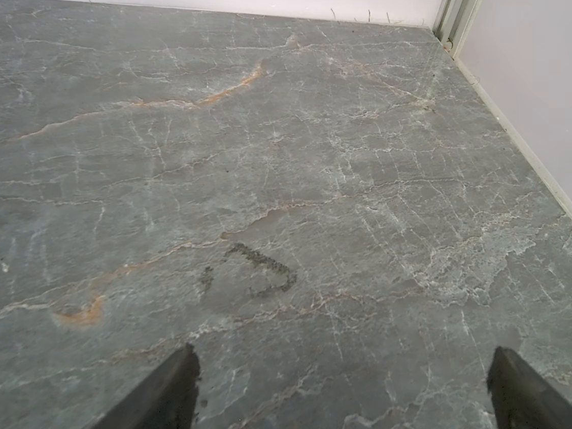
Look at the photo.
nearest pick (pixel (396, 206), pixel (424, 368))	pixel (424, 368)
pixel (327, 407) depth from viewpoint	16 centimeters
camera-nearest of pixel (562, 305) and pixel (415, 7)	pixel (562, 305)
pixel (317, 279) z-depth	19 centimeters
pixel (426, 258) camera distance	20 centimeters
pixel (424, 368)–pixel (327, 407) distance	5 centimeters
